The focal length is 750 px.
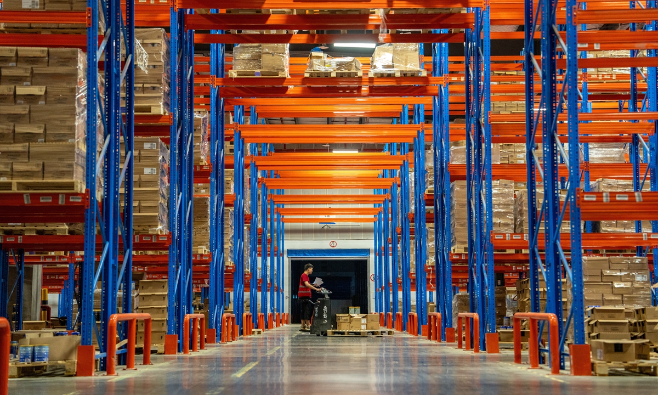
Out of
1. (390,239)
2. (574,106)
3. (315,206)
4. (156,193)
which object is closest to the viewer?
(574,106)

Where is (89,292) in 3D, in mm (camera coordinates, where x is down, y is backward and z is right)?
(1027, -8148, -2583)

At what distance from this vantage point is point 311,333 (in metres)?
20.6

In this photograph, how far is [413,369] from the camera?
8.87 meters

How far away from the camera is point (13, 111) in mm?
7832

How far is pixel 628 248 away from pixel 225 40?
8.10 metres

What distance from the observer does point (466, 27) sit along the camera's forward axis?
1235cm

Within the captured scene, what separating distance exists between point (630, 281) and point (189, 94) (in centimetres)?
792

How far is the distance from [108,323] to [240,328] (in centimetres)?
1219

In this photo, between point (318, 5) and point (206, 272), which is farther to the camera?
point (206, 272)

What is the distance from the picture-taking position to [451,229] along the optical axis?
49.8ft

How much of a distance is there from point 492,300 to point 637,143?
503 centimetres

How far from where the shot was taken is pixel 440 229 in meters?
16.0

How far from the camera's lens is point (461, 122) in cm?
2469

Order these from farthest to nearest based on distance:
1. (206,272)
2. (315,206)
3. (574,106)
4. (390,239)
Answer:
(315,206), (390,239), (206,272), (574,106)

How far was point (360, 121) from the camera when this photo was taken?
31453 millimetres

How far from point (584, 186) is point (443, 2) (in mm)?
6540

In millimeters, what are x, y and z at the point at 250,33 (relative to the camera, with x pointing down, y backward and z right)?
(-2830, -13055, -1361)

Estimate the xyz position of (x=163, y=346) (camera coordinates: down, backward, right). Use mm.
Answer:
(2424, -12250, -2691)

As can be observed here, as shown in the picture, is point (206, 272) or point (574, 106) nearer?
point (574, 106)

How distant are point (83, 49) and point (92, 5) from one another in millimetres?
1475

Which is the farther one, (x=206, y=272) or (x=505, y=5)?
(x=206, y=272)

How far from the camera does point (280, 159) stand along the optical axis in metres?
21.9
